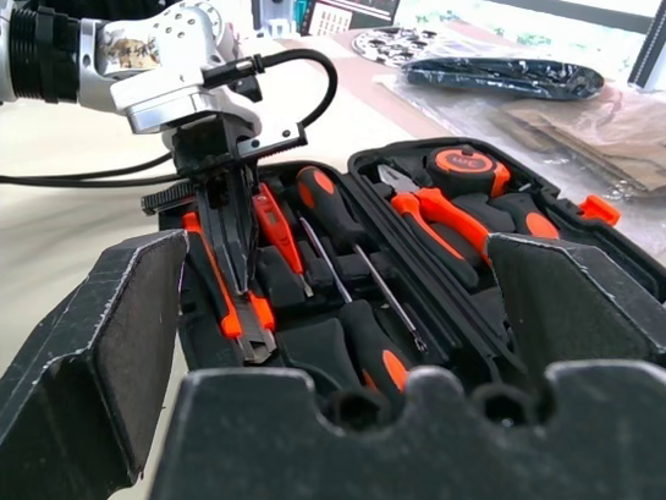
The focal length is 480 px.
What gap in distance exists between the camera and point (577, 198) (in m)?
0.436

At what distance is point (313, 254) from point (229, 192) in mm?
66

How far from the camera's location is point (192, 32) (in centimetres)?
28.6

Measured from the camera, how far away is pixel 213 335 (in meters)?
0.249

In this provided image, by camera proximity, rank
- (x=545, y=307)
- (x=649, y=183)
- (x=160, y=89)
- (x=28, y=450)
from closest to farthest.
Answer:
(x=28, y=450)
(x=545, y=307)
(x=160, y=89)
(x=649, y=183)

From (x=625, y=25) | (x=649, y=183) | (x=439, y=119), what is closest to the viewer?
(x=649, y=183)

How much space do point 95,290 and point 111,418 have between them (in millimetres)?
18

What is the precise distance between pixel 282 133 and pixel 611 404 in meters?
0.261

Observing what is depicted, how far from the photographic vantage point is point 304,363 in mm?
240

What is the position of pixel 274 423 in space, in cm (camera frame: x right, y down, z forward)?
(-0.6, 1.7, 4.7)

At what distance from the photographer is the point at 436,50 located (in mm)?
609

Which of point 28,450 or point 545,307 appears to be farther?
point 545,307

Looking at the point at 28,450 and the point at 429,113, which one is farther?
the point at 429,113

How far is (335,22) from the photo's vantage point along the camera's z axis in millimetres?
1122

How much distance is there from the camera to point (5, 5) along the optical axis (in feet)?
0.874

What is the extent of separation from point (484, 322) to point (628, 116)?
0.403 meters

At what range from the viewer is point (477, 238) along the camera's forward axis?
320 mm

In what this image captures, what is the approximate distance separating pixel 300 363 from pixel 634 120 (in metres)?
0.484

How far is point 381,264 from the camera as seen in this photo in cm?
29.8

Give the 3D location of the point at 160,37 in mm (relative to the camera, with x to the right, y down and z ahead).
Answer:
(-107, -133, 289)

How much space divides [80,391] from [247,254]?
0.221m

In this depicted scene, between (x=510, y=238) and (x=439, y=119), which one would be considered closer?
(x=510, y=238)

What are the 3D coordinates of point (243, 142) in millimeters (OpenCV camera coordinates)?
(-54, -65, 288)
